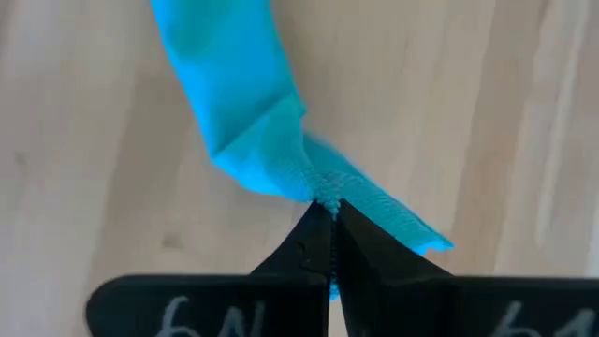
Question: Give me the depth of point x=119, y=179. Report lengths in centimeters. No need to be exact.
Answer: 22 centimeters

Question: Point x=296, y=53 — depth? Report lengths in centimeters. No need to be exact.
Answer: 25 centimeters

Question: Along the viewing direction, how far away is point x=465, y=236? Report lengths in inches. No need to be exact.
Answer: 10 inches

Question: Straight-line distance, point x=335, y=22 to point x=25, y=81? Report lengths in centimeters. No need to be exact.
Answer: 24 centimeters

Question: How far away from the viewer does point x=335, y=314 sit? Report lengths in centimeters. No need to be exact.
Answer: 25 centimeters

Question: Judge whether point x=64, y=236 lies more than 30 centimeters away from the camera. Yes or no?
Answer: No

